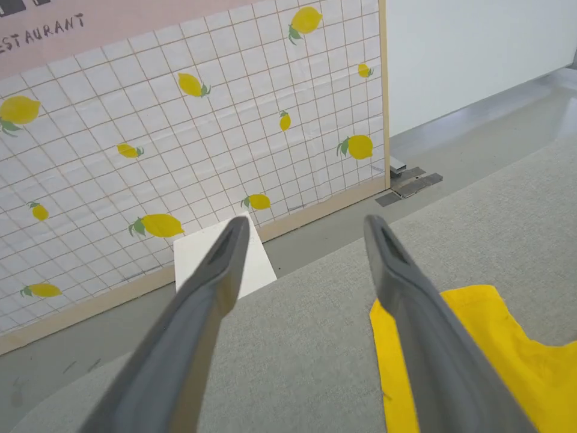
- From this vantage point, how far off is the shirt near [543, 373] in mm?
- Approximately 211 mm.
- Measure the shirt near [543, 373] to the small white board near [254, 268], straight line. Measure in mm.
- Approximately 530 mm.
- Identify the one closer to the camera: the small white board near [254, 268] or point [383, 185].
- The small white board near [254, 268].
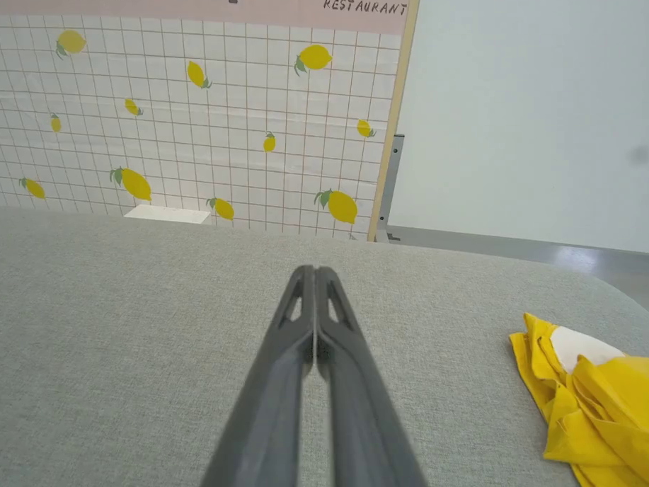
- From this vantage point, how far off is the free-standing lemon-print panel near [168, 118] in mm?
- Approximately 869 mm.
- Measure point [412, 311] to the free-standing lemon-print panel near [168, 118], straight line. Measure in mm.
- Approximately 811 mm.
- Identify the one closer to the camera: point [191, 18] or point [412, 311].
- Point [412, 311].
